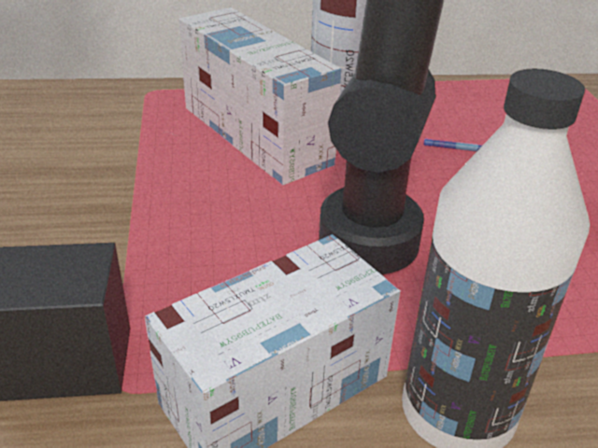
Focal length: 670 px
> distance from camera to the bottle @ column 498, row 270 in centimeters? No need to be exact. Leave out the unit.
29
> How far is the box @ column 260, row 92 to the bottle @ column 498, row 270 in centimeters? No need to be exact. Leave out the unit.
32
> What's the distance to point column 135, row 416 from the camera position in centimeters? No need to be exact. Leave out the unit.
39
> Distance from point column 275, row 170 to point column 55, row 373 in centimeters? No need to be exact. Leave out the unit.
27
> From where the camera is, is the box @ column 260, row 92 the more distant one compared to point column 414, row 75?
Yes
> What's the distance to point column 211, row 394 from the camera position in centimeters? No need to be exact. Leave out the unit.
31
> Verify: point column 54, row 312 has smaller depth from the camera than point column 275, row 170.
Yes
